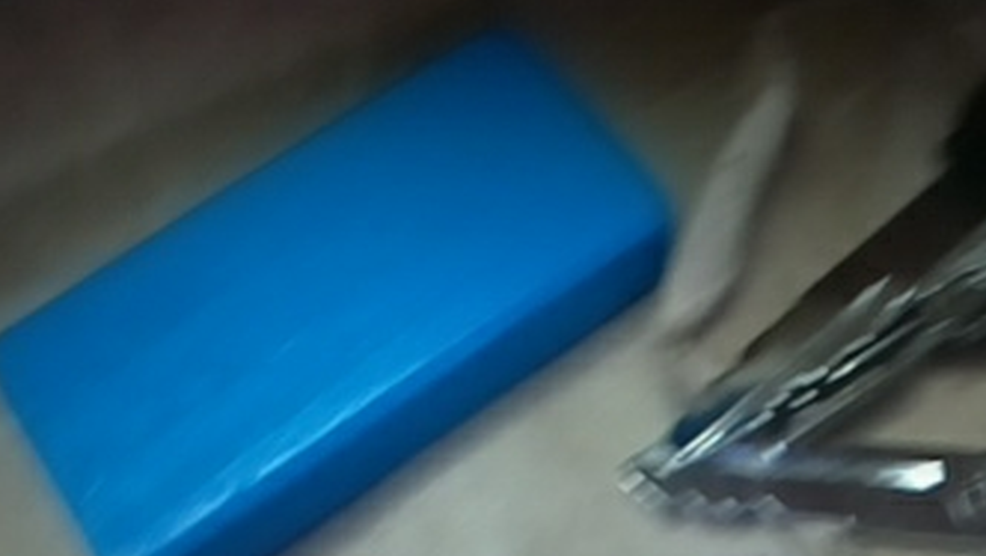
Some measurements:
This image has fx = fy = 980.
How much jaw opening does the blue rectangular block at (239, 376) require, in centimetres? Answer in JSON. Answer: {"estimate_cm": 3.1}
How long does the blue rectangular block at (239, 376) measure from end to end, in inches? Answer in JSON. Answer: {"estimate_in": 2.4}
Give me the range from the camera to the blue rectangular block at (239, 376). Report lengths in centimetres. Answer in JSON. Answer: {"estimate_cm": 8.8}
